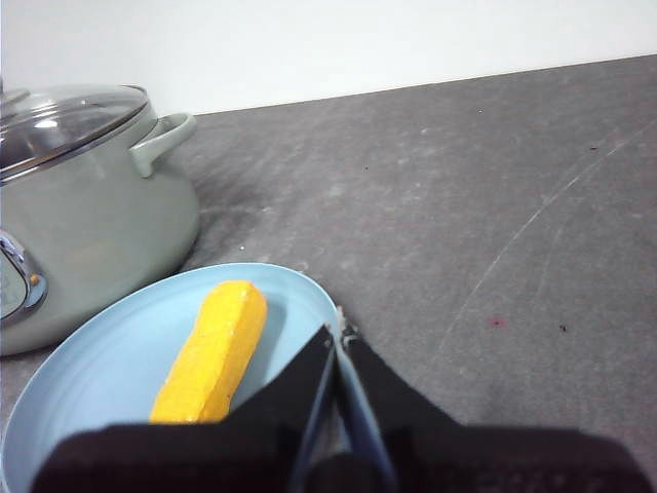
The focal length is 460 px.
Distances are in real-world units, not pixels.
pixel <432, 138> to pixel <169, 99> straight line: 525 millimetres
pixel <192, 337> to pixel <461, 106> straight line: 489 millimetres
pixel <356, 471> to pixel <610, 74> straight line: 680 millimetres
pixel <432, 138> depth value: 552 millimetres
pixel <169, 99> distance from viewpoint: 841 millimetres
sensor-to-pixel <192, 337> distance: 277 millimetres
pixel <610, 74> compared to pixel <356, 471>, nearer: Pixel <356, 471>
